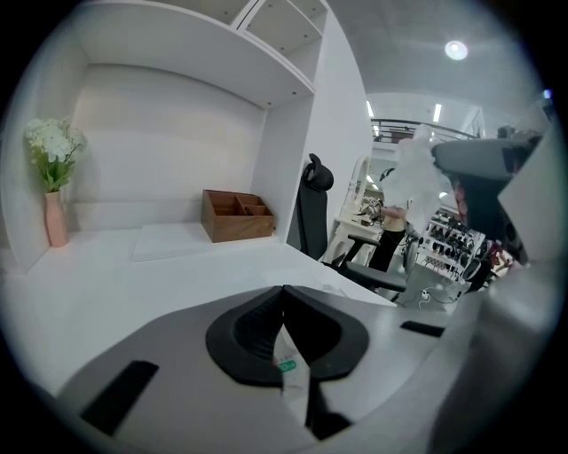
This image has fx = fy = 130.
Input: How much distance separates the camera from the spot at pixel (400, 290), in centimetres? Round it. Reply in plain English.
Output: From the viewpoint of this photo, the spot at pixel (400, 290) is 34 centimetres away.
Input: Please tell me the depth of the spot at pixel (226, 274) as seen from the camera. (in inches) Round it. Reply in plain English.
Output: Looking through the camera, the spot at pixel (226, 274) is about 9 inches away.
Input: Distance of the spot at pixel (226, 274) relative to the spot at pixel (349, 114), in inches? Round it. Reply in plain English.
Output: Taking depth into account, the spot at pixel (349, 114) and the spot at pixel (226, 274) are 59 inches apart.
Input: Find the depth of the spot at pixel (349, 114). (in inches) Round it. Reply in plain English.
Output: The distance between the lens and the spot at pixel (349, 114) is 38 inches.
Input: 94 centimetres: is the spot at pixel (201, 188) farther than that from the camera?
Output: no
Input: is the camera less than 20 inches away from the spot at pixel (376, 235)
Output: no
